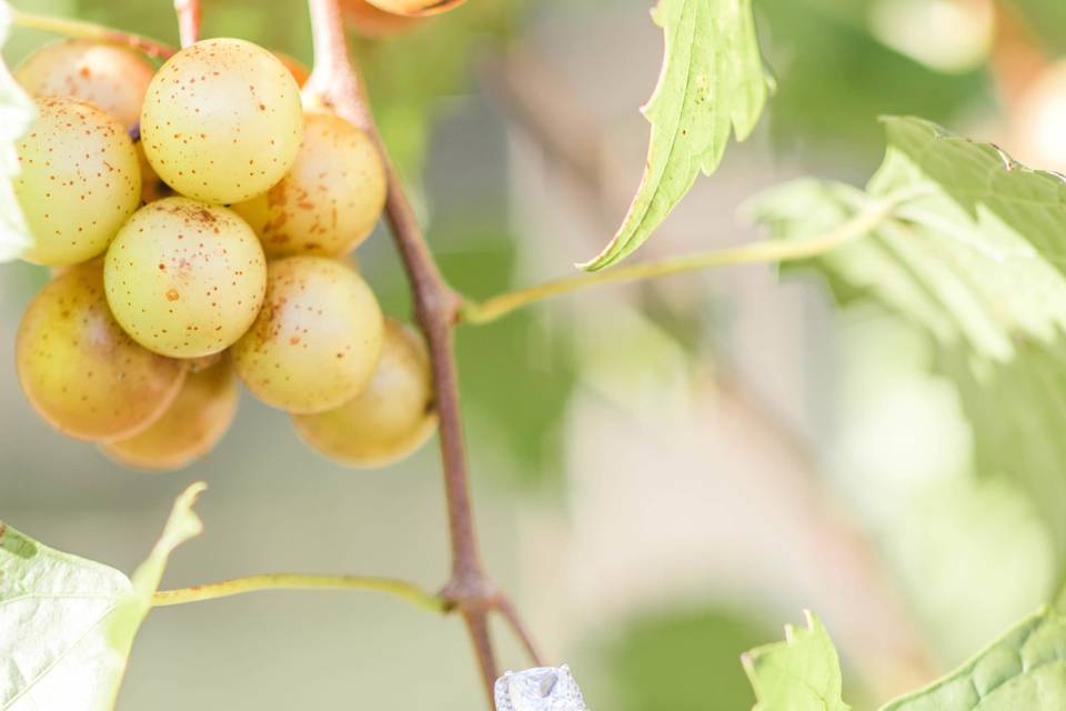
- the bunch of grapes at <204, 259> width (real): 65 millimetres.
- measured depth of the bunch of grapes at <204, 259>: 287 millimetres.
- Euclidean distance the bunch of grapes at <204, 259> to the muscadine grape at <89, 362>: 30 millimetres.
